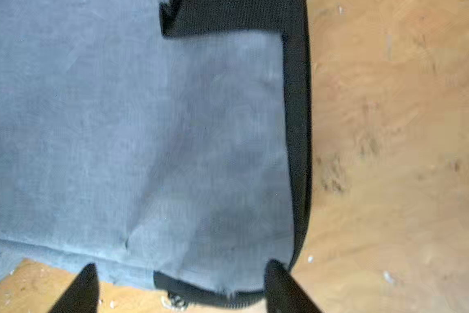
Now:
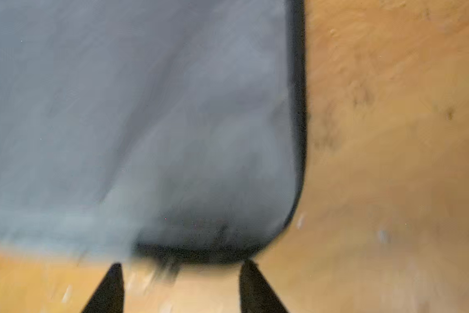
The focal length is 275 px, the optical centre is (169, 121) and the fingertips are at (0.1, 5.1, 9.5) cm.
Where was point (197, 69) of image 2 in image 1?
[200, 130]
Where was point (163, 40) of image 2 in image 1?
[175, 106]
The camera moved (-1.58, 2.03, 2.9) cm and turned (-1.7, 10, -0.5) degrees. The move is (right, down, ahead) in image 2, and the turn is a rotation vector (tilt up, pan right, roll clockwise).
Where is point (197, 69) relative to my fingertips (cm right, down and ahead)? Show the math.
In image 1: (200, 130)
Lens distortion: small, but non-square pixels can throw off triangulation
Depth by eye ~ 14.4 cm
Right of the camera = (x - centre x) * depth / focal length = (197 - 169) * 14.4 / 275 = 1.5 cm
Down from the camera = (y - centre y) * depth / focal length = (69 - 121) * 14.4 / 275 = -2.7 cm
Offset = (right, down, depth) - fingertips = (1.5, -2.7, 14.4) - (0.1, 5.1, 9.5) = (1.4, -7.8, 4.9) cm
If I closed now, would that point be between the fingertips? no
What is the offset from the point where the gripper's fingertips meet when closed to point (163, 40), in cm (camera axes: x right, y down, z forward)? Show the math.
In image 1: (175, 106)
Lens distortion: small, but non-square pixels can throw off triangulation
Depth by eye ~ 14.5 cm
Right of the camera ~ -0.3 cm
Down from the camera ~ -4.0 cm
Offset = (right, down, depth) - fingertips = (-0.3, -4.0, 14.5) - (0.1, 5.1, 9.5) = (-0.4, -9.1, 5.0) cm
If I closed now, would that point be between the fingertips? no
